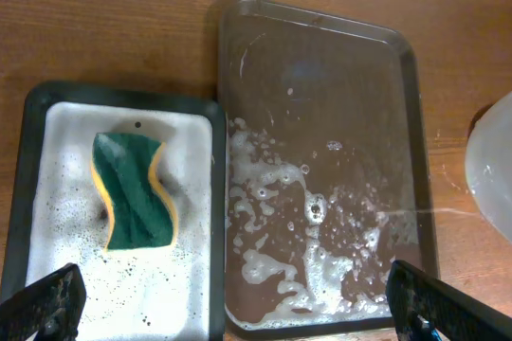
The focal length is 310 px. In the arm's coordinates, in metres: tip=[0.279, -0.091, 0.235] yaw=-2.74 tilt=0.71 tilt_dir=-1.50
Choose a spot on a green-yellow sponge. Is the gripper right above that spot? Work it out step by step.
Green-yellow sponge: at (143, 216)
Where the gripper would land: (173, 248)
Offset right in the picture ≈ -0.031 m
Offset up in the picture ≈ 0.031 m
Picture right, in the arm's axes = (cos(yaw), sin(yaw)) = (cos(-2.74), sin(-2.74)) = (-0.920, -0.391)
Picture up, in the arm's axes = (-sin(yaw), cos(yaw)) = (0.391, -0.920)
Move = offset right · picture right + offset up · picture up = -0.031 · (-0.920, -0.391) + 0.031 · (0.391, -0.920) = (0.041, -0.016) m
Target = tip + move = (0.279, -0.091) + (0.041, -0.016) = (0.320, -0.107) m
Distance to move = √(0.041² + (-0.016)²) = 0.044 m
Lined up (within 0.02 m)? 0.044 ≥ 0.02, so no
